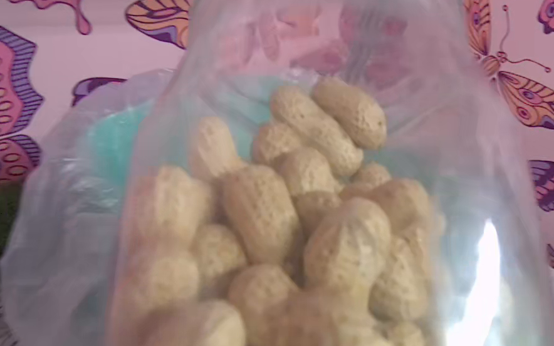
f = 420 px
nearer the camera? point 514,40 or point 39,96
Answer in JSON. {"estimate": "point 39,96"}
I want the depth gap: how far behind point 26,228 is point 21,112? Use cm. Answer in JSON. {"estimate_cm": 30.8}
how far away is point 514,40 from point 19,248
Use cm. Answer in JSON. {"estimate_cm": 74.9}
How far does point 19,248 lie from the point of view of this shot? Use cm. Answer in JSON. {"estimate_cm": 17.7}
What depth does the camera see point 41,194 at? Use cm. Answer in JSON. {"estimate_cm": 19.0}
Less than 42 cm from the camera: is that where point 106,239 is? Answer in JSON. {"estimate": true}
